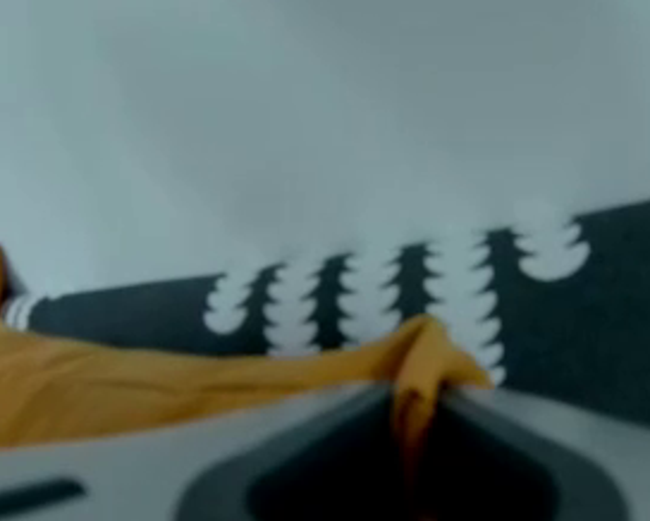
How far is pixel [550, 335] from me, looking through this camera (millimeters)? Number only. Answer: 205
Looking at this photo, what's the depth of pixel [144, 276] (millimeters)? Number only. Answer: 427
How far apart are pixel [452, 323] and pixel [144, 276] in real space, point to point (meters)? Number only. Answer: 0.358
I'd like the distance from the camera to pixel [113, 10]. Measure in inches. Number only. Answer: 10.3
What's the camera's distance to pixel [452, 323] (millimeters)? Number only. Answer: 232
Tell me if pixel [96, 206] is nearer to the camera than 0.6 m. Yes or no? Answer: yes
